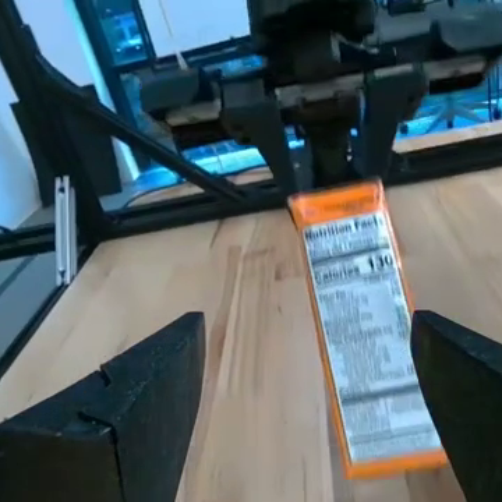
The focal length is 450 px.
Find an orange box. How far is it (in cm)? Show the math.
Pixel: (360, 292)
Edge pixels: (336, 189), (396, 471)
Apparent size = sqrt((396 - 336)^2 + (471 - 189)^2) = 288 px
Physical size: about 11.8 cm
Depth = focal length * physical size / apparent size = 450 * 11.8 / 288 = 18.4 cm
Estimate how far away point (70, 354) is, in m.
0.454
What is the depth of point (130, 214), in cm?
70.3
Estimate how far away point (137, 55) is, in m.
3.436
